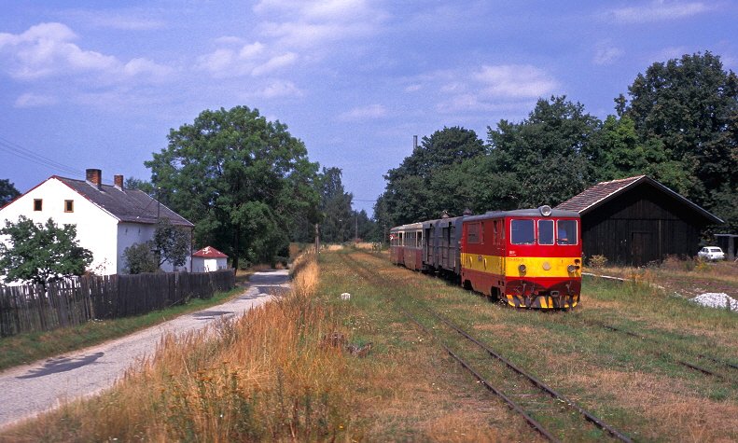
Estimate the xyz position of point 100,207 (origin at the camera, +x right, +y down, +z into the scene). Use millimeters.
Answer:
(-13892, -724, 33125)

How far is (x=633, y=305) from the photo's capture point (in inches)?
728

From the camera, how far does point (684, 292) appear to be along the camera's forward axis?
68.1 feet

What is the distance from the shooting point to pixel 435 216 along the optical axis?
228ft

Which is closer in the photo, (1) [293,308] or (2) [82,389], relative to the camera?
(2) [82,389]

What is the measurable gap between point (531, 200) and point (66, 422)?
38856 mm

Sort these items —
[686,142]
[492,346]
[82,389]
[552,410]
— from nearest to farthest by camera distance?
[552,410] → [82,389] → [492,346] → [686,142]

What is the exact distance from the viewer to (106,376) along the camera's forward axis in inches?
425

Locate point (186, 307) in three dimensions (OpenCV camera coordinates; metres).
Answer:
(-7.29, 3.42, 25.55)

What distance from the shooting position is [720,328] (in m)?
14.3

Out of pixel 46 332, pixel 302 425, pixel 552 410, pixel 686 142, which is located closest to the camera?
pixel 302 425

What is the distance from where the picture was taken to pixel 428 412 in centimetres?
780

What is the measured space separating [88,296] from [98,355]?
17.3 feet

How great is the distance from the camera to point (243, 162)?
40156mm

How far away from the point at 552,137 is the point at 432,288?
23601 mm

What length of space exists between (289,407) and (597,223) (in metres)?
29.3

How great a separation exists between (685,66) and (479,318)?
48.6 meters

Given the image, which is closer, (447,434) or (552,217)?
(447,434)

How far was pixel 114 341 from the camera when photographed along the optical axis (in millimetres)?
15898

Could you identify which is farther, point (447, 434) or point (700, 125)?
point (700, 125)

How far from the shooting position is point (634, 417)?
751 centimetres

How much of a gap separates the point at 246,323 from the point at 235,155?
98.9ft

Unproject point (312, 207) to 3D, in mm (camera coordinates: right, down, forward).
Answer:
(-3911, -962, 44031)
